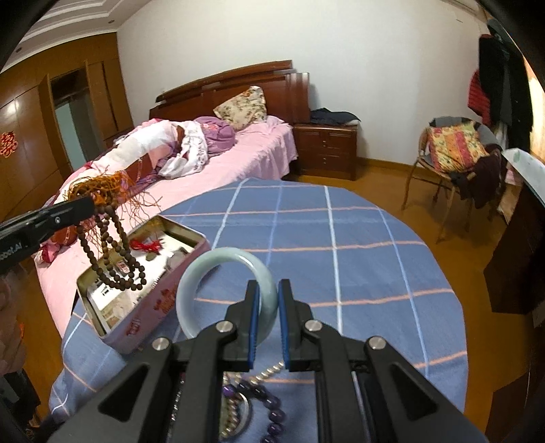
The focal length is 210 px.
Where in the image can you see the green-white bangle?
(228, 293)

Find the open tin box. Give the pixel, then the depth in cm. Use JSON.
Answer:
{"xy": [149, 305], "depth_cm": 20.9}

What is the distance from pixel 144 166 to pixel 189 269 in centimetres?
104.4

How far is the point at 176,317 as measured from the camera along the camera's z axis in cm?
23.4

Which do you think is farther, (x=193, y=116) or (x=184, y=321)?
(x=193, y=116)

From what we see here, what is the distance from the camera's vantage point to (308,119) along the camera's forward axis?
1.582 meters

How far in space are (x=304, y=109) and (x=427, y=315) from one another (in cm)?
179.4

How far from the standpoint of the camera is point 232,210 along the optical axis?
389 millimetres

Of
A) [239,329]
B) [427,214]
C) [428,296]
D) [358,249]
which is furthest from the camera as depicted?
[427,214]

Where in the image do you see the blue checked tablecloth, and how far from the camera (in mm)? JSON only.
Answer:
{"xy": [341, 245], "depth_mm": 285}

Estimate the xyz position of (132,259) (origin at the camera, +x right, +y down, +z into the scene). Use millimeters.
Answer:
(-136, 27, 181)

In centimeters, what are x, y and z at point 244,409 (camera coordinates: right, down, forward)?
(-2.0, 16.3, 14.2)

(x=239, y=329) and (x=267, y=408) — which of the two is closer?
(x=239, y=329)

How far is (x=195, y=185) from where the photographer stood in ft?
2.952

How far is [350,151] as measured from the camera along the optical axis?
1500mm

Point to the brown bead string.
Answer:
(112,252)

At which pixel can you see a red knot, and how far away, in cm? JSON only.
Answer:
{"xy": [146, 246], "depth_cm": 32.5}

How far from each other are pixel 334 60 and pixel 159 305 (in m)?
2.116

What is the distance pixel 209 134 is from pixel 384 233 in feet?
3.957

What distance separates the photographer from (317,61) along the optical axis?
138.1cm

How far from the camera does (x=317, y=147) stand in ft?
5.222

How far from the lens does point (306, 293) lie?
239mm
